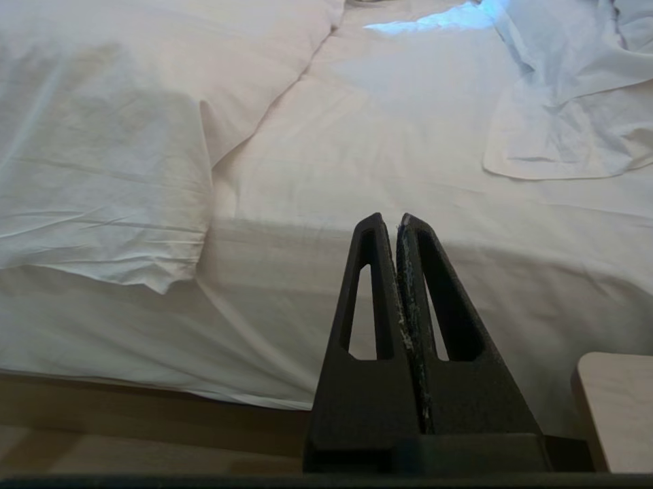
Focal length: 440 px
(1) what is distance of pixel (594, 180) to the camera
I need it in inches.
Solution: 14.3
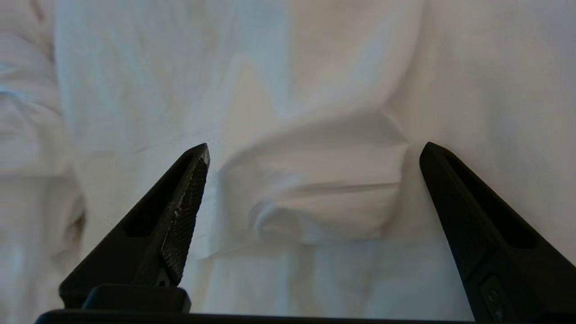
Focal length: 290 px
(2) what is distance of pixel (384, 166) to the camera
I need it in inches.
Solution: 4.5
